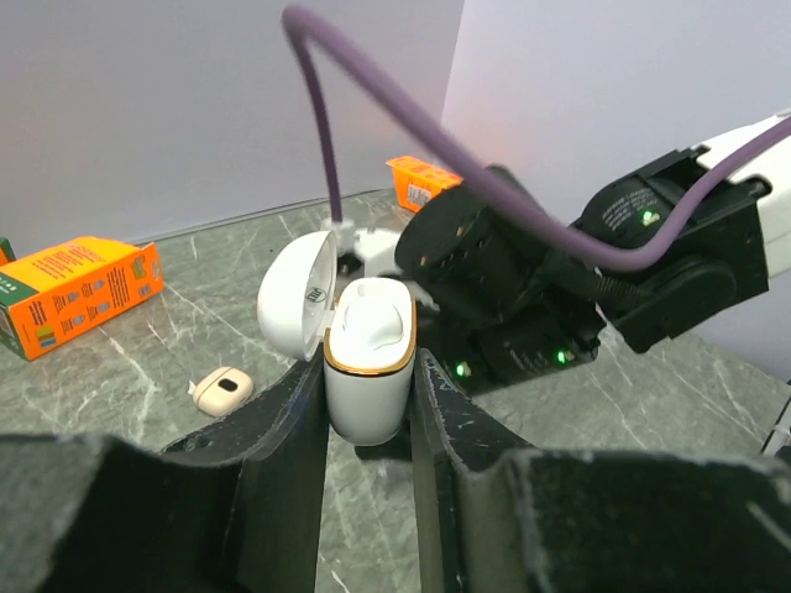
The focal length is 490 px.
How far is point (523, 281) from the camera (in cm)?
23.2
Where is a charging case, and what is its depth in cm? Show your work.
Location: (366, 332)
Edges: (287, 247), (406, 405)
Size in pixels = sqrt((406 - 287)^2 + (405 - 247)^2) = 198 px
Physical size ≈ 5.1 cm
Distance = focal length * physical size / size in pixels = 490 * 5.1 / 198 = 12.6 cm
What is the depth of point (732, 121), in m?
0.622
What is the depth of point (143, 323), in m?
0.548
